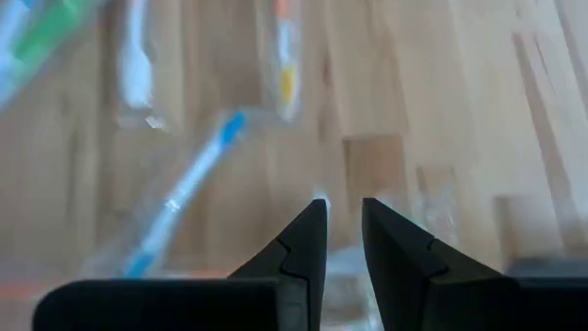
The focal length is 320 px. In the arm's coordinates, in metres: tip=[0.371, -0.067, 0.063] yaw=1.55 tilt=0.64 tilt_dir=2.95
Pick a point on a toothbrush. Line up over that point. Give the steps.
Toothbrush: pixel (60, 21)
Spot straight below the gripper: (320, 221)
Gap right in the picture ≈ -0.144 m
Gap up in the picture ≈ 0.100 m
Picture right, in the arm's axes = (cos(yaw), sin(yaw)) = (cos(1.55), sin(1.55)) = (0.021, 1.000)
Picture up, in the arm's axes = (-sin(yaw), cos(yaw)) = (-1.000, 0.021)
Move = gap right · picture right + gap up · picture up = -0.144 · (0.021, 1.000) + 0.100 · (-1.000, 0.021) = (-0.103, -0.142) m
Goal = tip + move = (0.371, -0.067) + (-0.103, -0.142) = (0.268, -0.209) m
Length of the move = √((-0.103)² + (-0.142)²) = 0.175 m
Lined up before moving (within 0.02 m)? 0.175 ≥ 0.02, so no
